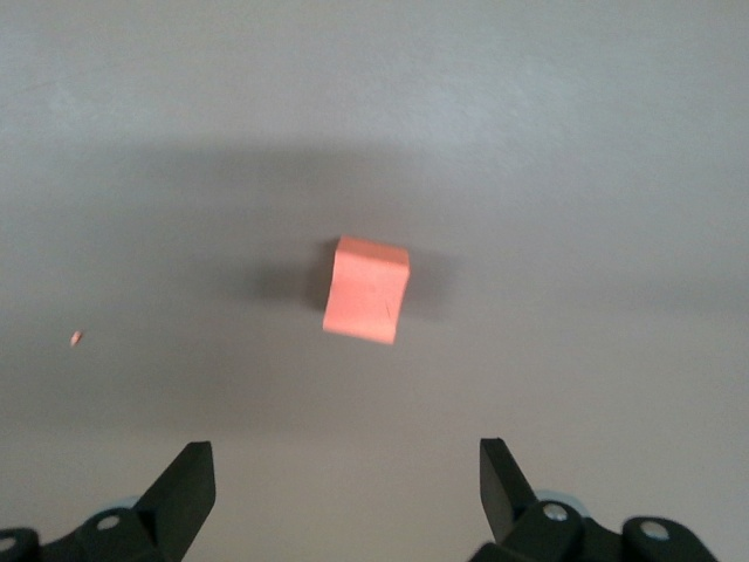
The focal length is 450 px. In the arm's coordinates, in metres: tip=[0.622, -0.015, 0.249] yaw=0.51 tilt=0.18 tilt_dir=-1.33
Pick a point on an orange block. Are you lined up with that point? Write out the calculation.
Orange block: at (366, 289)
Going straight down, the gripper lands at: (373, 285)
Offset right in the picture: about -0.006 m
Offset up in the picture: about -0.004 m
Picture right, in the arm's axes = (cos(yaw), sin(yaw)) = (cos(0.51), sin(0.51)) = (0.873, 0.488)
Picture up, in the arm's axes = (-sin(yaw), cos(yaw)) = (-0.488, 0.873)
Move = offset right * picture right + offset up * picture up = -0.006 * (0.873, 0.488) + (-0.004) * (-0.488, 0.873) = (-0.003, -0.006) m
New position = tip + move = (0.622, -0.015) + (-0.003, -0.006) = (0.619, -0.021) m
Distance to move = sqrt((-0.003)^2 + (-0.006)^2) = 0.007 m
Lined up (within 0.02 m)? 0.007 < 0.02, so yes
